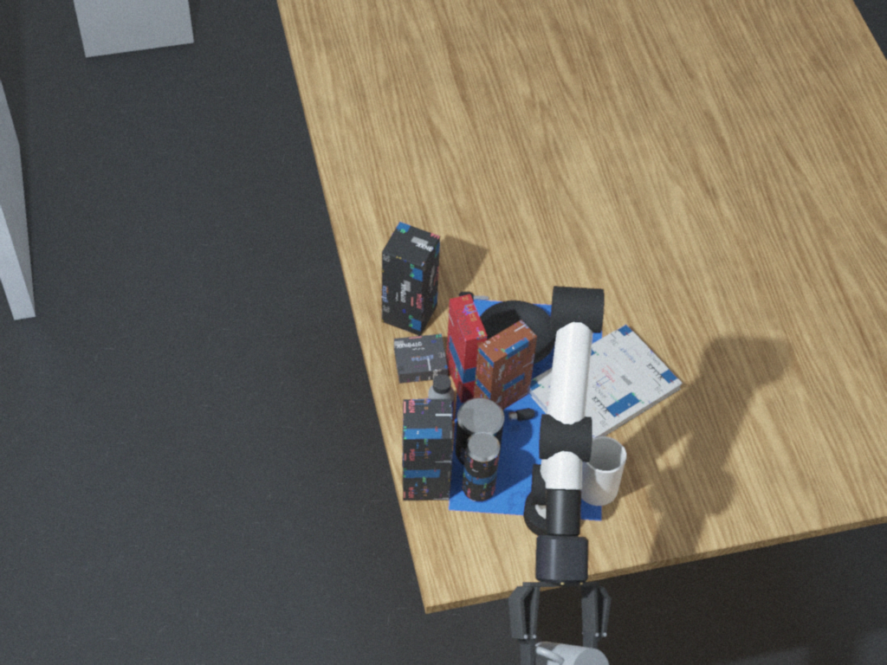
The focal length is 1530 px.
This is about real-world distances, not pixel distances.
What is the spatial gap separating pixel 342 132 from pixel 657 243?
63.7 centimetres

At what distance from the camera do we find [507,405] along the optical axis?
2.55 m

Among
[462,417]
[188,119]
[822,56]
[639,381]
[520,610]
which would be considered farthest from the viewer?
[188,119]

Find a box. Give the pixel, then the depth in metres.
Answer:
(426, 448), 2.318 metres

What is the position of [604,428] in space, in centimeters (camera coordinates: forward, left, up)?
(251.5, -26.4, -15.8)

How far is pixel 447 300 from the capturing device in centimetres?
268.4

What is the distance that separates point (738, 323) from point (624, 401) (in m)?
0.28

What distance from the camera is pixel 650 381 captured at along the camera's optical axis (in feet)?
8.44

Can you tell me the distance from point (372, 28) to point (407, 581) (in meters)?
1.12

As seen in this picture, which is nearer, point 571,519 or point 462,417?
point 571,519

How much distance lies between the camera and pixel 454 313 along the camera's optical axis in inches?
96.25

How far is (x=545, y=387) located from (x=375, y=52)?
2.834 ft

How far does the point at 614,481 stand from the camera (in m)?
2.40

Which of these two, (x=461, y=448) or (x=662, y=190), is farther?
(x=662, y=190)

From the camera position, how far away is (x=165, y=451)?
3.27 meters

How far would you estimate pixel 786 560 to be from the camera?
3160mm

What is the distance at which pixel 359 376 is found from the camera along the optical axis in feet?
11.14

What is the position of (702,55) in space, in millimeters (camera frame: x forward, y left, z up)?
(3061, -520, 554)
